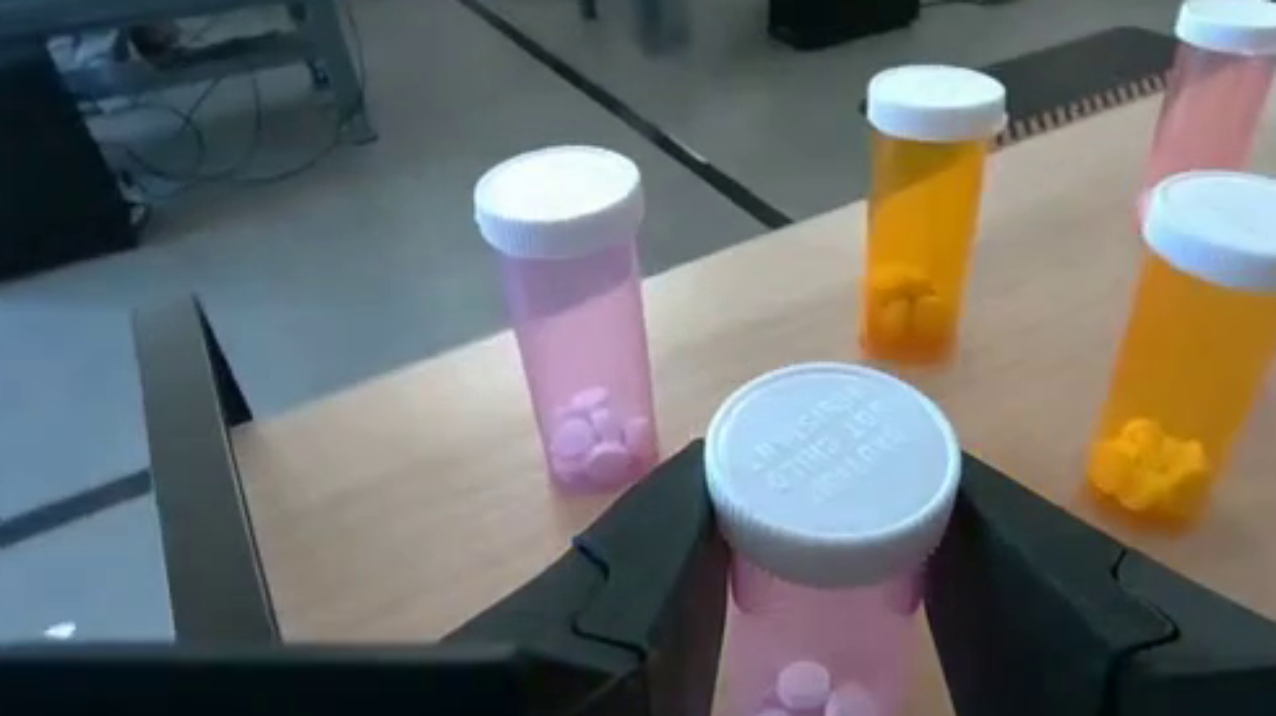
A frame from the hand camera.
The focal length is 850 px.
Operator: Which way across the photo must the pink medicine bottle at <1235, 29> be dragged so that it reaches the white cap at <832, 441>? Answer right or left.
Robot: left
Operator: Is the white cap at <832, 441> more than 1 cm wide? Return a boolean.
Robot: true
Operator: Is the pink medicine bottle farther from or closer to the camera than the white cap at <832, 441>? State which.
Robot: farther
